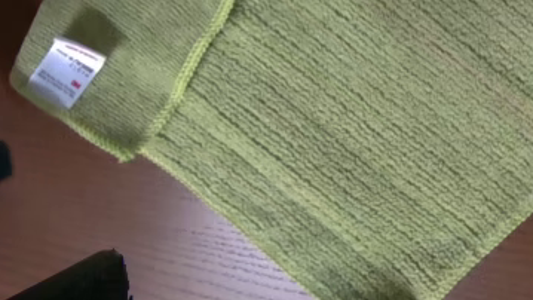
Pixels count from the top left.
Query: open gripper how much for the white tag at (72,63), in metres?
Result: approx. 0.022 m
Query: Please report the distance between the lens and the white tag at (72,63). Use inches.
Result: approx. 8.4 in
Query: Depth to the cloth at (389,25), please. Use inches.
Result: approx. 8.0 in
